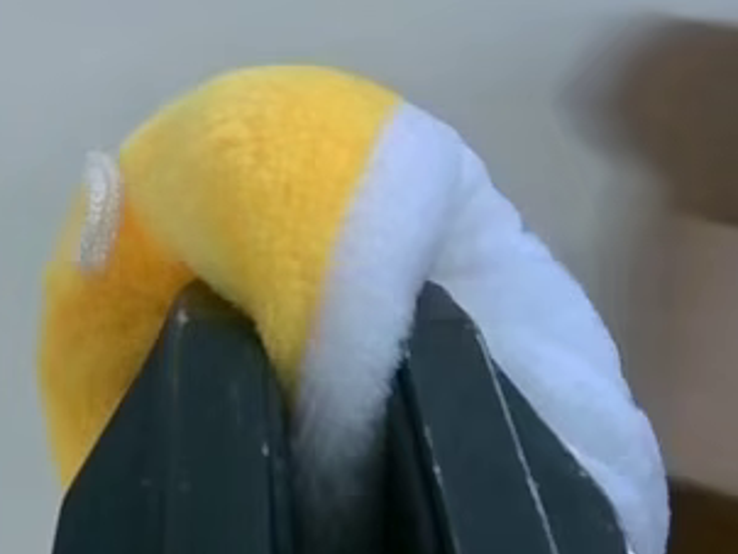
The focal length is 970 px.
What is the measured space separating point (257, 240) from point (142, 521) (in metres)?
0.025

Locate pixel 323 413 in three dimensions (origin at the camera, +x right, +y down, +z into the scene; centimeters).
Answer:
(-0.3, 1.0, 7.0)

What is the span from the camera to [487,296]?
0.316 feet

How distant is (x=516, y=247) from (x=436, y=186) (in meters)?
0.022

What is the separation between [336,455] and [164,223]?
35mm

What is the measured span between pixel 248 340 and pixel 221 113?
2.7 centimetres

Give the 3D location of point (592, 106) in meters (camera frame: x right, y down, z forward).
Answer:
(0.074, -0.058, 0.336)

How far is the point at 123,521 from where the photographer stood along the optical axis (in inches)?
2.45

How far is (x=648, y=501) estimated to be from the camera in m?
0.095

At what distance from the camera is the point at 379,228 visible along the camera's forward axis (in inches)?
3.02

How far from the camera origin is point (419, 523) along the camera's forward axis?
0.209ft

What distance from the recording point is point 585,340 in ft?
0.340

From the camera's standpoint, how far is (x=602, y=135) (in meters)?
0.326

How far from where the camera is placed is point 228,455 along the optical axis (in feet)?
0.210

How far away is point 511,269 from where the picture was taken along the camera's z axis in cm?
10.1

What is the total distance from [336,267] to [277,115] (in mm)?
20

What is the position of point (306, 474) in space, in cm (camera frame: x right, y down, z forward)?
(-0.5, 1.4, 6.9)

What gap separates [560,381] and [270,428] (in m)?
0.036
